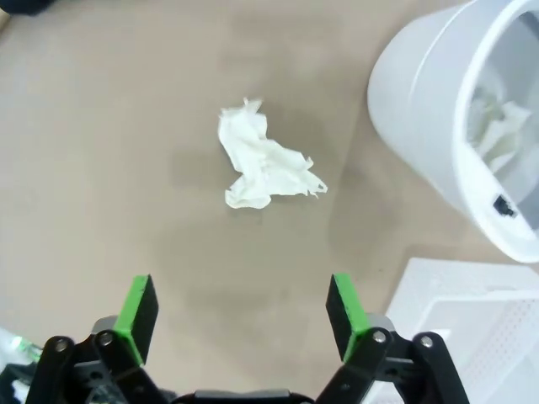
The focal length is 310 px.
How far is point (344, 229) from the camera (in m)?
0.271
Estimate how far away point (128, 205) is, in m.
0.268
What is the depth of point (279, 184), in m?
0.233
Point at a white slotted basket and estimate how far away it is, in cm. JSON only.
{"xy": [472, 307], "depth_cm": 31.9}
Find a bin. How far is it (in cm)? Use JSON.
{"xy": [459, 118], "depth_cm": 10.0}
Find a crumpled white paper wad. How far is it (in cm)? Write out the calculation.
Location: (266, 164)
Edges: (257, 99), (276, 194)
Apparent span = sqrt((276 - 257)^2 + (194 - 99)^2) = 97 px
Actual span: about 7.5 cm
Distance = focal length * actual span / apparent span = 310 * 7.5 / 97 = 24.0 cm
